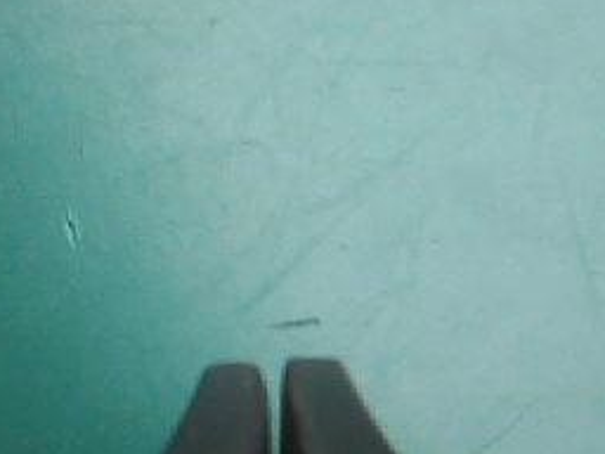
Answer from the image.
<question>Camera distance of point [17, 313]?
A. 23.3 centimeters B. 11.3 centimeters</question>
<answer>A. 23.3 centimeters</answer>
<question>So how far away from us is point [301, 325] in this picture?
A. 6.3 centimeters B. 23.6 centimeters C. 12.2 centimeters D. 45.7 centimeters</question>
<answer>B. 23.6 centimeters</answer>
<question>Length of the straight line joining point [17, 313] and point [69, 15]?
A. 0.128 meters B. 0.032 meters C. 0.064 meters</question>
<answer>C. 0.064 meters</answer>
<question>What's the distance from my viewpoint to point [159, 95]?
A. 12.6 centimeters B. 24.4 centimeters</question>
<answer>B. 24.4 centimeters</answer>
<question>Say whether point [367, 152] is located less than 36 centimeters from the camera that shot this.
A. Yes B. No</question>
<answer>A. Yes</answer>
